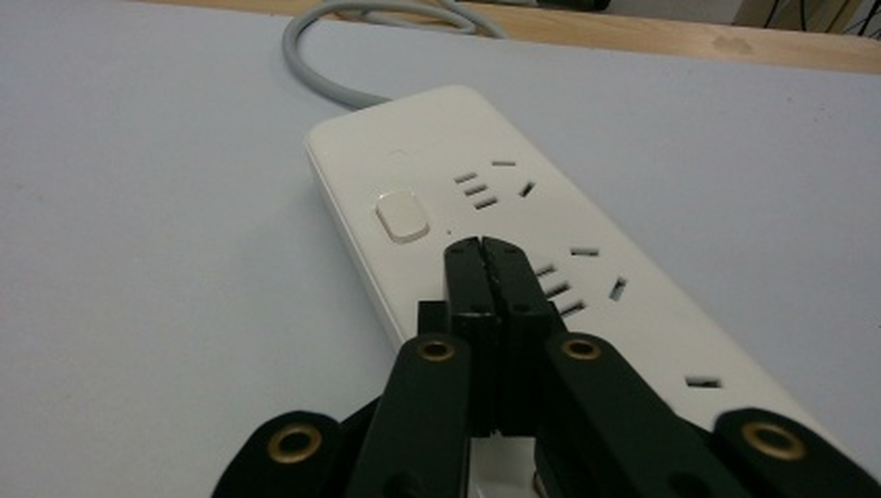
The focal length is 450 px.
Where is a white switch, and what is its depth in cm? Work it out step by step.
Location: (399, 210)
Edges: (383, 225), (420, 206)
Apparent size = √((420 − 383)² + (225 − 206)²) = 42 px
Real size ≈ 1.2 cm
Distance from the camera = focal length × real size / apparent size = 450 × 1.2 / 42 = 12.9 cm
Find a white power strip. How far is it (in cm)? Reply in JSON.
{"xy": [435, 177], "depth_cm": 14.2}
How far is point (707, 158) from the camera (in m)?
0.191
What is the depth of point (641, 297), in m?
0.113
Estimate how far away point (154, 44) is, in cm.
26.6
